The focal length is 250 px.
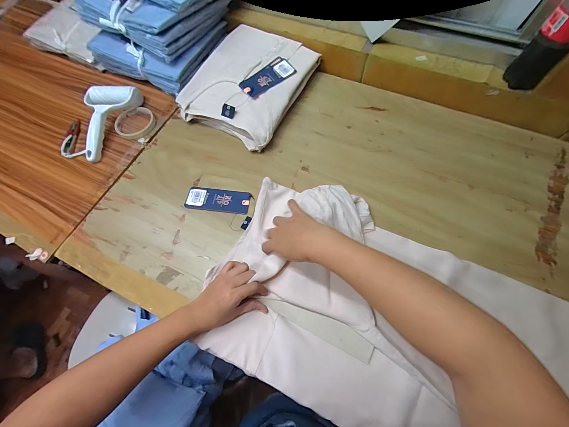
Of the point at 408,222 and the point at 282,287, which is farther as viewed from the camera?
the point at 408,222

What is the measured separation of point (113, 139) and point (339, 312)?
59.3 cm

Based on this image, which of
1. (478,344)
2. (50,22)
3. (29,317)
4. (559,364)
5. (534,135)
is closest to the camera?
(478,344)

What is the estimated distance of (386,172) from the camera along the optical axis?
48.0cm

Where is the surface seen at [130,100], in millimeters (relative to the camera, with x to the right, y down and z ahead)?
(-343, -251, 563)

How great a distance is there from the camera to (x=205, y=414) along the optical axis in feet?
1.513

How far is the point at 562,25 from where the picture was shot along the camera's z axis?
0.369 metres

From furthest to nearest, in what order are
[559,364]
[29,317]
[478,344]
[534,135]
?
[29,317], [534,135], [559,364], [478,344]

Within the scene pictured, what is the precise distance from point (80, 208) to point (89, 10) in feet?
1.423

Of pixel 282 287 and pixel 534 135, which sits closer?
pixel 282 287

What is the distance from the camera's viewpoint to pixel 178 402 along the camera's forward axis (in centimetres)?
39.2

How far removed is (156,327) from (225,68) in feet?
1.624

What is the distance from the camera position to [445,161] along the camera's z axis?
1.587 ft

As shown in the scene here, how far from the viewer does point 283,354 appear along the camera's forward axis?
1.211 ft

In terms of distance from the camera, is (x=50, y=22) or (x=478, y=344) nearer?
(x=478, y=344)

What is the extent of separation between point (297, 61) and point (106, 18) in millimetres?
413

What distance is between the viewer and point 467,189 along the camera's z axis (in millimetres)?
459

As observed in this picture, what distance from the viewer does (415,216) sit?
0.442 metres

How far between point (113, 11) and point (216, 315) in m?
0.632

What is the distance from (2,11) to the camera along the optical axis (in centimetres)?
78.9

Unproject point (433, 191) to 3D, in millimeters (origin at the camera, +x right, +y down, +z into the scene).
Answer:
(269, -39, 457)

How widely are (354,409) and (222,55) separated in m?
0.678

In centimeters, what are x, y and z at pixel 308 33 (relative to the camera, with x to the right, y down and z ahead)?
(5.5, -40.2, 56.6)
